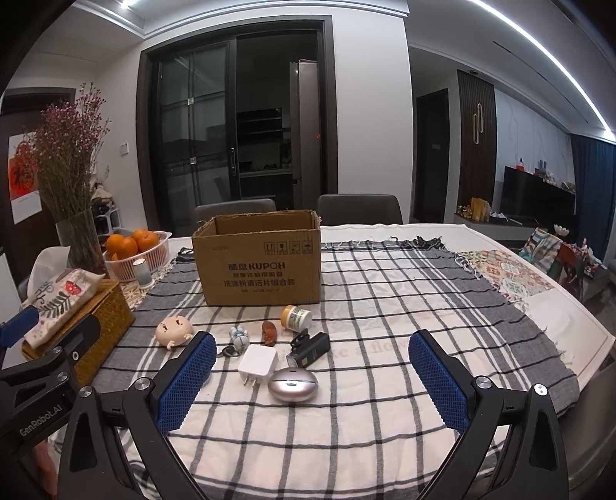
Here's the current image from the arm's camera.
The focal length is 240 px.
<question>If the open cardboard box at <261, 259> were set centered on the pink round toy, would some of the pink round toy still show around it when seen from above?
(a) no
(b) yes</question>
<answer>(a) no</answer>
<question>To crop the small yellow-capped bottle at <295, 317> out of this picture while leaving the pink round toy in, which edge, left or right, should the crop come from?
(a) left
(b) right</question>
<answer>(b) right</answer>
<question>Which direction, right or left, is a sideways-moving arm going if it passes over the pink round toy before the small yellow-capped bottle at <295, 317>?
(a) left
(b) right</question>
<answer>(b) right</answer>
